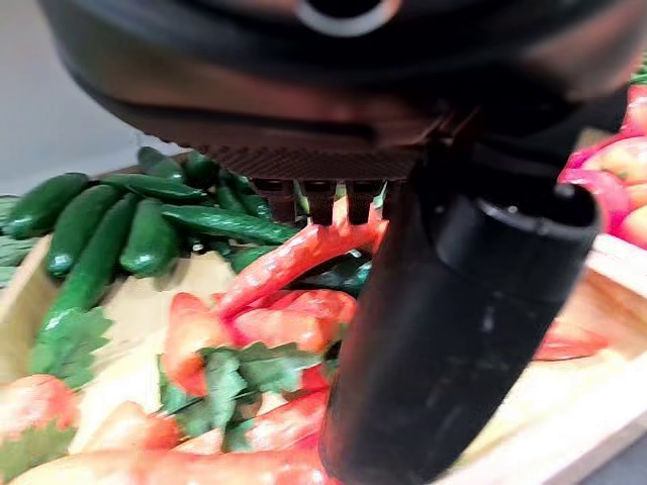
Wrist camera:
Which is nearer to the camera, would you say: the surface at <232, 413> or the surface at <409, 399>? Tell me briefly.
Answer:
That would be the surface at <409, 399>.
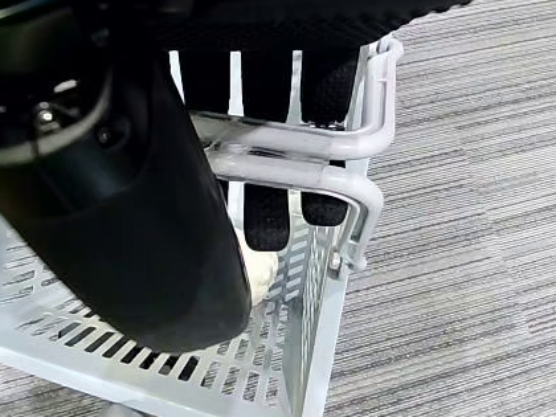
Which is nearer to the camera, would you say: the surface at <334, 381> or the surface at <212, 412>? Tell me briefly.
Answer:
That would be the surface at <212, 412>.
